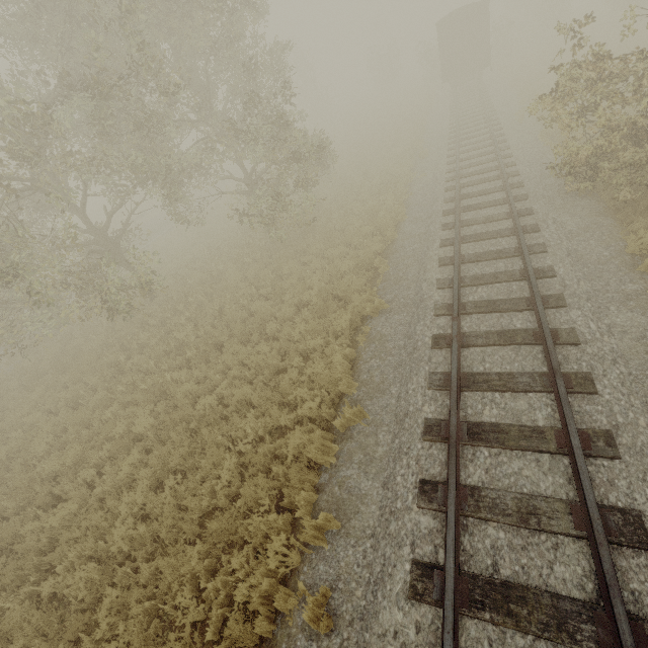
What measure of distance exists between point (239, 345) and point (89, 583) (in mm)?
5784

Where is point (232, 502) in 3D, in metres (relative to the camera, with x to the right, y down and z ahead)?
(-1.82, 3.55, 6.44)

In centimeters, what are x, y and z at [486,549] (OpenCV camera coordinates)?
(201, 278, 400)

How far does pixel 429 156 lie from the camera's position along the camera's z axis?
16.9 m

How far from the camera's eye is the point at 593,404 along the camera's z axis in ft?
15.9

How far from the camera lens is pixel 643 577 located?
340 centimetres

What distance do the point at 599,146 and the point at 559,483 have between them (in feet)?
30.8

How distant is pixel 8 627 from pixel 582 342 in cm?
1108

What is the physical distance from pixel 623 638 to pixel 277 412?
5.75 m

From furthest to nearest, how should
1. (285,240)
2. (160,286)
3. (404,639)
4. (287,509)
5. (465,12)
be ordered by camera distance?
(465,12)
(285,240)
(160,286)
(287,509)
(404,639)

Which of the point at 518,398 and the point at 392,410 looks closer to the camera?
the point at 518,398

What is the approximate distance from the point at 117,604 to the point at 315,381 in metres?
5.15

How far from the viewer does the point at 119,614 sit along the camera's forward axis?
5250 millimetres

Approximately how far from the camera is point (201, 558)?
5602 millimetres

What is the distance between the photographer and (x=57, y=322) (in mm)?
12000

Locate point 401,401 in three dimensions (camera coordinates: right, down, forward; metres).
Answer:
(1.47, 1.47, 6.15)

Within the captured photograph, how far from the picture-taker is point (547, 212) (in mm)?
9141

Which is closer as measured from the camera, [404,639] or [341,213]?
[404,639]

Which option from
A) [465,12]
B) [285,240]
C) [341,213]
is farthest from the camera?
[465,12]

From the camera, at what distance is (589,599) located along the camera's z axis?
3406 millimetres

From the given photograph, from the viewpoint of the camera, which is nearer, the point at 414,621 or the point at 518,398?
the point at 414,621

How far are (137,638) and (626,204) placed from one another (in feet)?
45.5

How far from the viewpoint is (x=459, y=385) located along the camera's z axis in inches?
228
